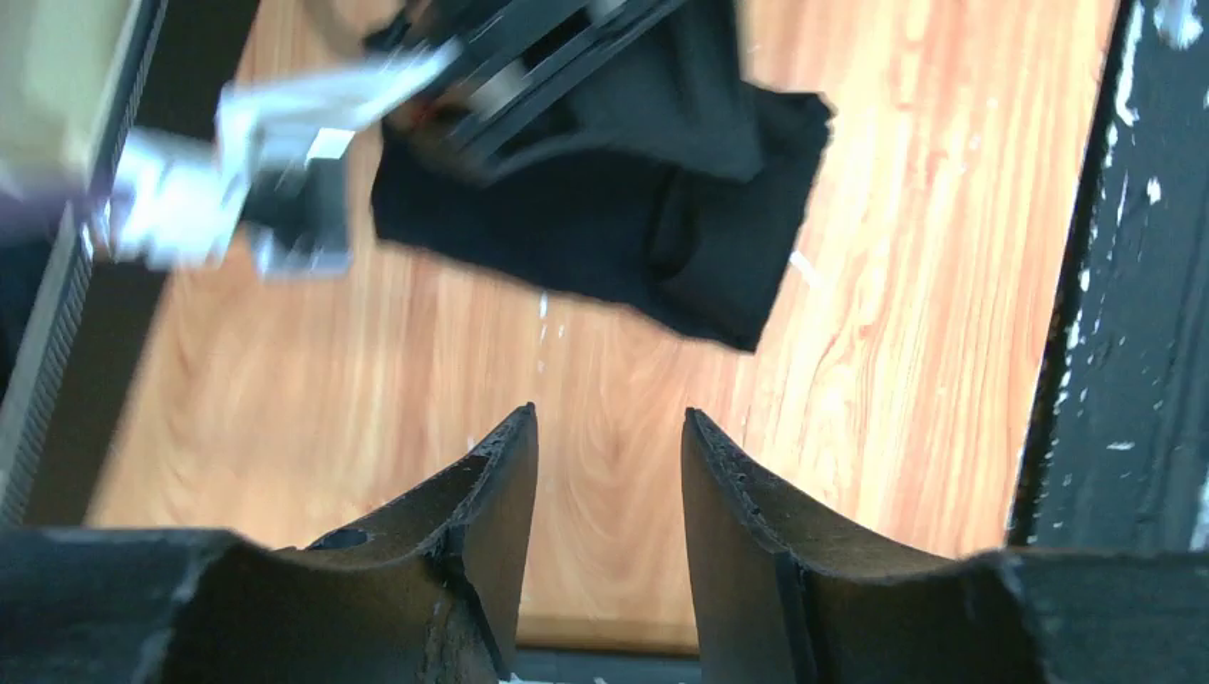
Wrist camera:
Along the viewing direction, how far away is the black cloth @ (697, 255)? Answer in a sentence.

That's 24.2 centimetres.

